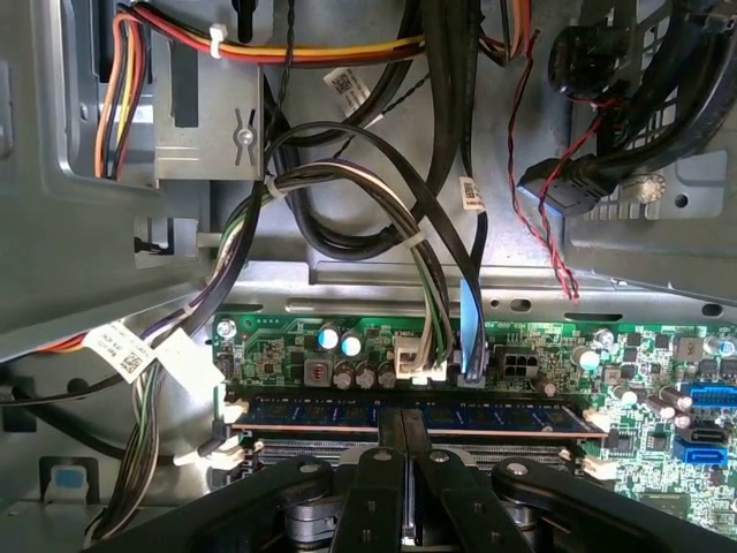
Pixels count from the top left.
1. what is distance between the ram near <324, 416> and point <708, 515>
174 mm
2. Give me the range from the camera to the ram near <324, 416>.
181 mm
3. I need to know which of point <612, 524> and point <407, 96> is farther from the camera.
point <407, 96>
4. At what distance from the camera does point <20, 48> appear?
86 mm
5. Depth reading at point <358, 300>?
196 mm
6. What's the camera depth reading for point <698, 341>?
186 mm
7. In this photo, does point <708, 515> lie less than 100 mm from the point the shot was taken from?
no
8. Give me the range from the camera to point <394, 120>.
187 mm
